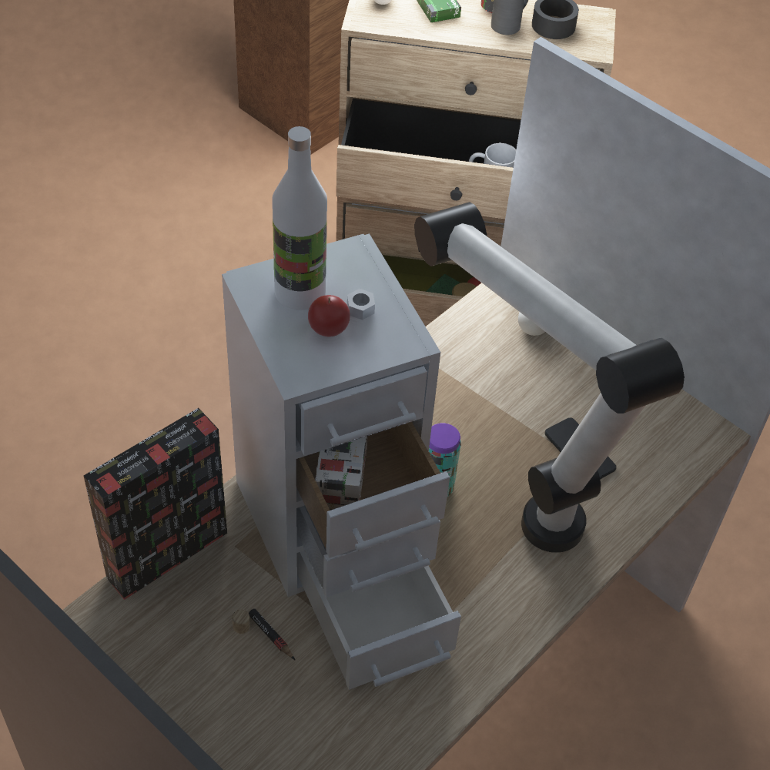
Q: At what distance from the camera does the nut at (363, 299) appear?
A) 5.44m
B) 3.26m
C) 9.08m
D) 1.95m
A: D) 1.95m
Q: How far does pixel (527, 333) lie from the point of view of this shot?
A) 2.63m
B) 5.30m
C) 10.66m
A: A) 2.63m
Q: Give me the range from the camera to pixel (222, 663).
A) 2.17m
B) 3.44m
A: A) 2.17m
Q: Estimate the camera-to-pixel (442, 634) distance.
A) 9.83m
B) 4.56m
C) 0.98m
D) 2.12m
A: D) 2.12m
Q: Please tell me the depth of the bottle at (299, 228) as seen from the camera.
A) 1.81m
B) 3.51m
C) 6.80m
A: A) 1.81m
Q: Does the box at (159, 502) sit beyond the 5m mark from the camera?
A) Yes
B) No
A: B) No
